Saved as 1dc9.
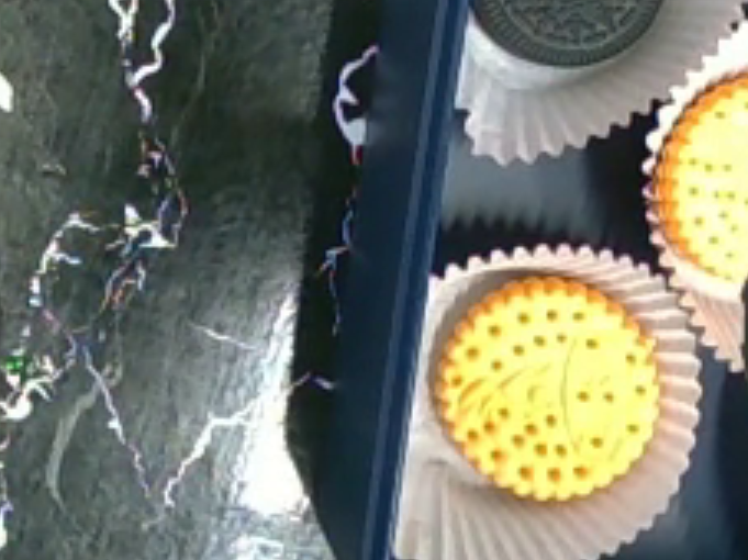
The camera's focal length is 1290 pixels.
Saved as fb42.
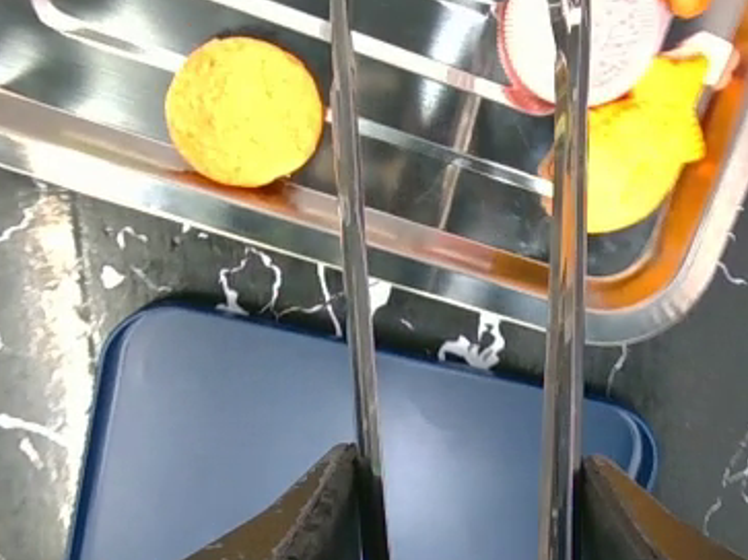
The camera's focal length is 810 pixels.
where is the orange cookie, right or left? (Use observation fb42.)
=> left
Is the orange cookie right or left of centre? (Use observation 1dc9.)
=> right
